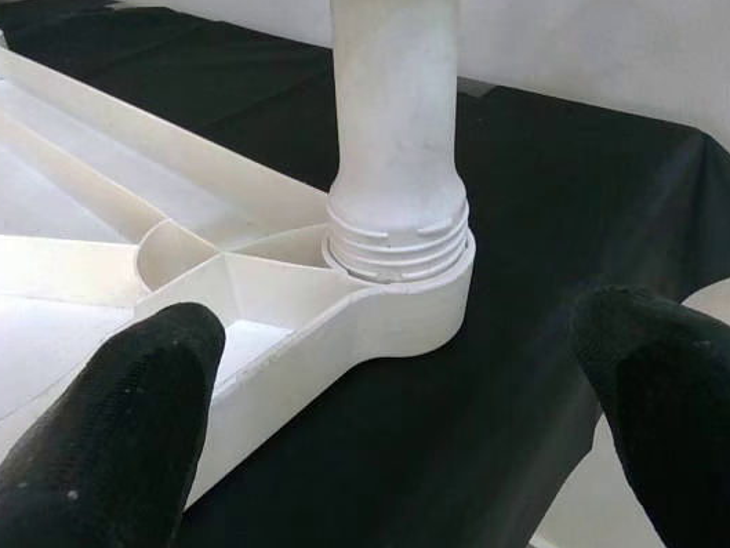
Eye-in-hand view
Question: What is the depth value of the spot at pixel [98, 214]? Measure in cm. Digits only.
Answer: 29.2

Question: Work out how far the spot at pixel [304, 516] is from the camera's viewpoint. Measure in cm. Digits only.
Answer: 17.7

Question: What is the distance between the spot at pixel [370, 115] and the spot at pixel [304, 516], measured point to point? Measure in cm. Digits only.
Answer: 12.8

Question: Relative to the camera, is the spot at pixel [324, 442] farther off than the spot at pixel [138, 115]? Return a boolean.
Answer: False

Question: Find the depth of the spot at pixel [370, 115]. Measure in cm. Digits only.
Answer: 17.5

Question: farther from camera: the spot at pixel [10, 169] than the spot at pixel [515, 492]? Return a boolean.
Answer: True

